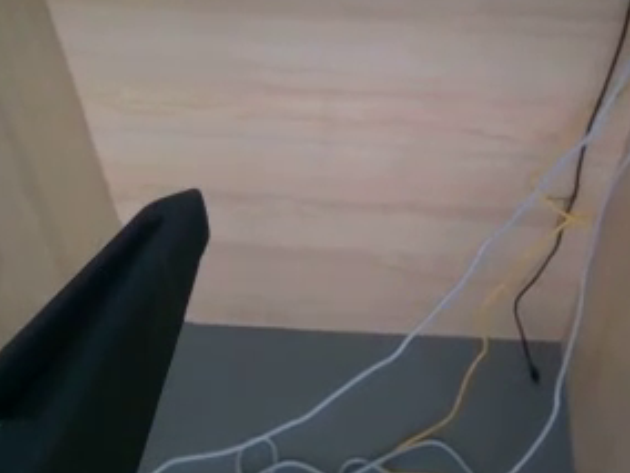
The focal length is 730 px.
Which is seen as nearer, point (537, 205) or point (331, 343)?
point (537, 205)

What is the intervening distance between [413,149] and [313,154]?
0.144m

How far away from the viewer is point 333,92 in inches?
40.11

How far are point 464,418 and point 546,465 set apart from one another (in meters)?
0.154

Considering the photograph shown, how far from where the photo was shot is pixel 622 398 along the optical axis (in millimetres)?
948

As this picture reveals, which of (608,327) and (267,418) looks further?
(267,418)

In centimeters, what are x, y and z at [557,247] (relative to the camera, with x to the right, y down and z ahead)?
(38.8, 1.8, 114.8)

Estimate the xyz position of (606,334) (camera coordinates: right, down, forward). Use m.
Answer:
(0.423, 0.142, 1.034)

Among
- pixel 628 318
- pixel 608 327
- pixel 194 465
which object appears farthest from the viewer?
pixel 194 465

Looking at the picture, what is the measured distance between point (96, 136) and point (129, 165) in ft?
0.202

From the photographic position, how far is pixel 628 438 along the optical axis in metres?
0.909

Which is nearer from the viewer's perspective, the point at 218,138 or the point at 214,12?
the point at 214,12

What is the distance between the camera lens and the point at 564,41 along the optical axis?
90.6 centimetres

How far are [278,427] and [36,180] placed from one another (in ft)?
1.809

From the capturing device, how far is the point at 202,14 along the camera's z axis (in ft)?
3.170

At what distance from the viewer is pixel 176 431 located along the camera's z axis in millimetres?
1288

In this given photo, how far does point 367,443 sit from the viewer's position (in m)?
1.238

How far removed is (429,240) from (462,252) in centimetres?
5.9

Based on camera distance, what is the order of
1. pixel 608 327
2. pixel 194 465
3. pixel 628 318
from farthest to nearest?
1. pixel 194 465
2. pixel 608 327
3. pixel 628 318

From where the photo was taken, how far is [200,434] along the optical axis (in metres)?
1.280

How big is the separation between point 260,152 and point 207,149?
0.076 m

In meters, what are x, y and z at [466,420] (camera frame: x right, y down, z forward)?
(0.259, 0.311, 1.240)

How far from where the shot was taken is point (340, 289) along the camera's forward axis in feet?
4.259
